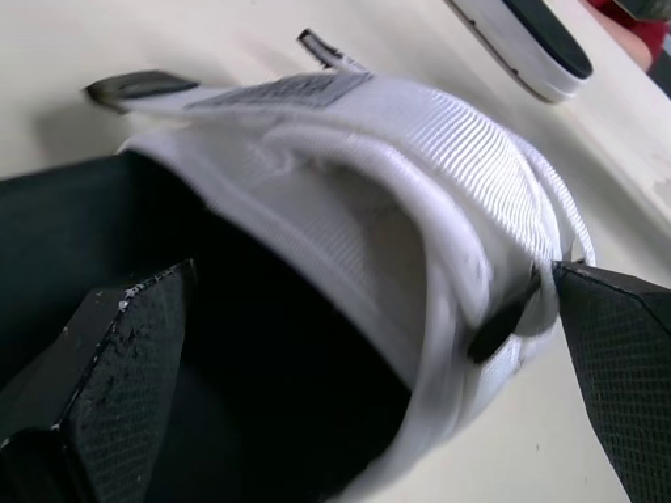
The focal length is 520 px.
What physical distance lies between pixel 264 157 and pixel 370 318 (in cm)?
4.0

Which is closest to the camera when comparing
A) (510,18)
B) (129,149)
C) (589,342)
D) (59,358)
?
(59,358)

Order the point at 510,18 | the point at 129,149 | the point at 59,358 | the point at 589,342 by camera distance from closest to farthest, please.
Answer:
the point at 59,358
the point at 589,342
the point at 129,149
the point at 510,18

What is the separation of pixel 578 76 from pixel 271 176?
31.6 cm

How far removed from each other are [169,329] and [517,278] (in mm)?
64

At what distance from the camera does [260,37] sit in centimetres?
21.4

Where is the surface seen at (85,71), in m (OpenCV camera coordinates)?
(-0.077, -0.056, 0.156)

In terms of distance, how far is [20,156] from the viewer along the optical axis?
130 millimetres

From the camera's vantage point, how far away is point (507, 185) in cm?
10.3

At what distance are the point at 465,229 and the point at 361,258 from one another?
2.0 cm

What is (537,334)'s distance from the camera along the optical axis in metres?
0.102

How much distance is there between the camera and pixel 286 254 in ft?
0.338

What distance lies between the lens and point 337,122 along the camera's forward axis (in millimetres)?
100

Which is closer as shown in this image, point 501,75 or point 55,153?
point 55,153

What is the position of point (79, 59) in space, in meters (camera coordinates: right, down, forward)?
(-0.080, -0.060, 0.157)

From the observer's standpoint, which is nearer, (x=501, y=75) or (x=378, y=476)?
(x=378, y=476)

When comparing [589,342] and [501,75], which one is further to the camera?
[501,75]

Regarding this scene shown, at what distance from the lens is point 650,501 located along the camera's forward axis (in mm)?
72

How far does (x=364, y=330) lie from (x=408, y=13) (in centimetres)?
26.7

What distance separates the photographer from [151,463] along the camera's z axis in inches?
3.06

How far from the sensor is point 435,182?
0.092m

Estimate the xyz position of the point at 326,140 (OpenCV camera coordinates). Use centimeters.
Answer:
(-0.2, -2.1, 9.8)
